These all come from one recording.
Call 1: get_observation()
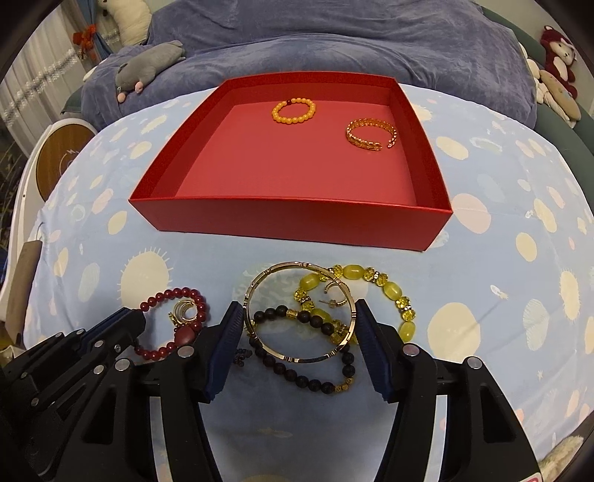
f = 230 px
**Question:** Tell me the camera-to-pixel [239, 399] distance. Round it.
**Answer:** Roughly 12cm

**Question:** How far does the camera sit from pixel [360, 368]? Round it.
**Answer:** Roughly 13cm

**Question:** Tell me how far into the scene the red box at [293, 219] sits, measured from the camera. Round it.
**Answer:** Roughly 15cm

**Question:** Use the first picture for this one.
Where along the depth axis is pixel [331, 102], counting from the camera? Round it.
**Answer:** Roughly 28cm

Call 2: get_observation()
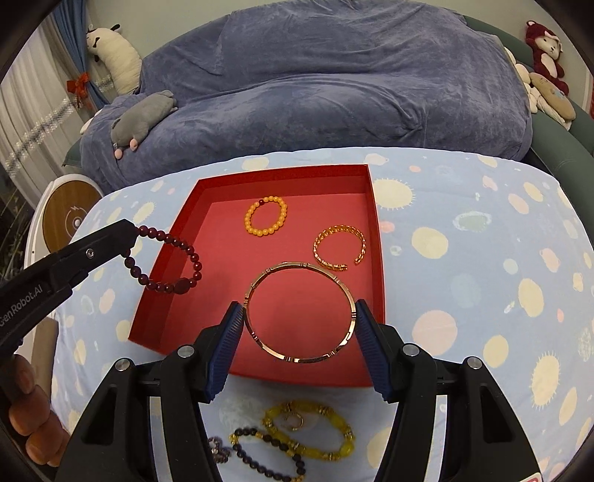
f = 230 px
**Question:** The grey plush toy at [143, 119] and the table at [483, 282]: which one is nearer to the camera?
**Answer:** The table

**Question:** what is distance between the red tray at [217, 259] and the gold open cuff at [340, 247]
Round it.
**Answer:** Roughly 15cm

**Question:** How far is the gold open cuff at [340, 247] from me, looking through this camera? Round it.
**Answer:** Roughly 26cm

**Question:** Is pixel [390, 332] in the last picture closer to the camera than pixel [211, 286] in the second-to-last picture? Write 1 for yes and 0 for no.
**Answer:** 1

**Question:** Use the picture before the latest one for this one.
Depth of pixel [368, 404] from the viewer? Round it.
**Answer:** Roughly 11cm

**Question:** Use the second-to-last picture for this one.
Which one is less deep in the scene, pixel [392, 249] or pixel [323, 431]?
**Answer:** Pixel [323, 431]

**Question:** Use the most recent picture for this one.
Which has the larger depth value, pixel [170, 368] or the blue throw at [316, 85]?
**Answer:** The blue throw at [316, 85]

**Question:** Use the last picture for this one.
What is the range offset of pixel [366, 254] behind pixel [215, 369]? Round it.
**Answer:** Roughly 17cm

